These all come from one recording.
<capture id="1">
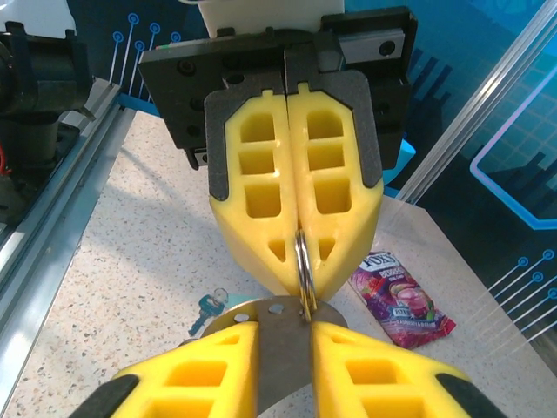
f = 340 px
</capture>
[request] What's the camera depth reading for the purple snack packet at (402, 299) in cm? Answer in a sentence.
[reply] From the lens, the purple snack packet at (402, 299) is about 45.7 centimetres away.
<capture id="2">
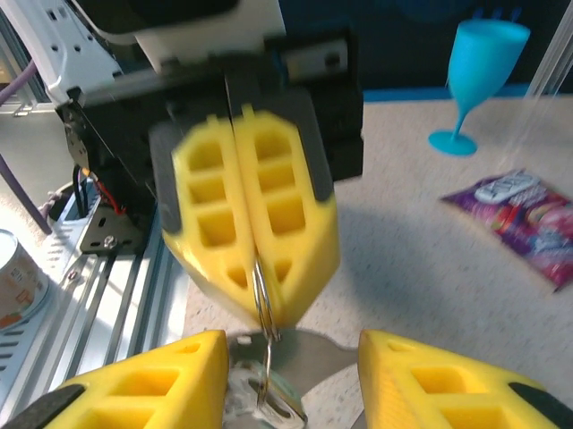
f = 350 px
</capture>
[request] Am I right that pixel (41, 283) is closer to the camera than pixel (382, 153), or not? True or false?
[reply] true
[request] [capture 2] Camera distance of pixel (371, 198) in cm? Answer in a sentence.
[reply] Pixel (371, 198) lies at roughly 46.1 centimetres from the camera.
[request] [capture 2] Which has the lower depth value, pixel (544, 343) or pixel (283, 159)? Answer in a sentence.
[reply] Weighing pixel (544, 343) against pixel (283, 159) for camera distance, the nearer is pixel (283, 159).
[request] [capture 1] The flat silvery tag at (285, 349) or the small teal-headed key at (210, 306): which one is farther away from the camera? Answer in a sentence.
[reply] Ranking the flat silvery tag at (285, 349) and the small teal-headed key at (210, 306) by depth, the farther comes out as the small teal-headed key.
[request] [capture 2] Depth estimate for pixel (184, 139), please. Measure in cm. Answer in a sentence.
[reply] The depth of pixel (184, 139) is 11.4 centimetres.
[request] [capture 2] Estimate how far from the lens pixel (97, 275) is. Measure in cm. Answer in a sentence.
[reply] Seen from the camera, pixel (97, 275) lies at a depth of 36.7 centimetres.
